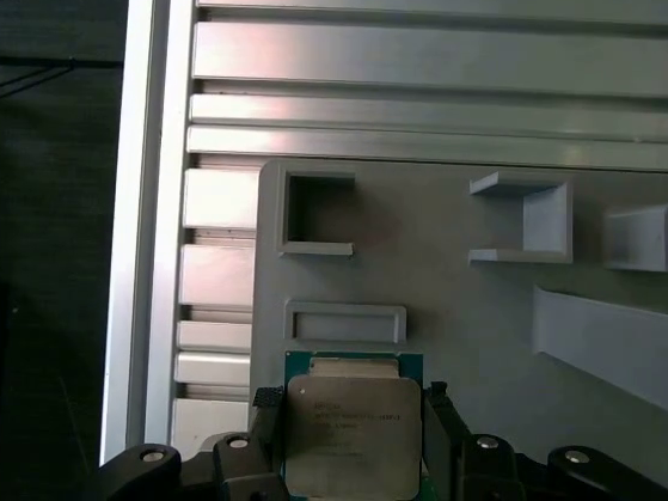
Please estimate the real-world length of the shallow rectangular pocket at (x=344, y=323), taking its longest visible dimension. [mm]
Somewhere around 57 millimeters.

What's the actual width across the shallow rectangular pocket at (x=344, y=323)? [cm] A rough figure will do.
About 2 centimeters, judging by the image.

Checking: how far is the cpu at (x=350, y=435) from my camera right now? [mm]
That's 148 millimeters.

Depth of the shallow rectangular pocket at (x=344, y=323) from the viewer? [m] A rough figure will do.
Close to 0.23 meters.

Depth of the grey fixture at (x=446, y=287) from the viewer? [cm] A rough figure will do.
24 centimeters.

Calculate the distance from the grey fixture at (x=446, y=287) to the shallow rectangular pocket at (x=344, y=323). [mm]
Roughly 55 millimeters.

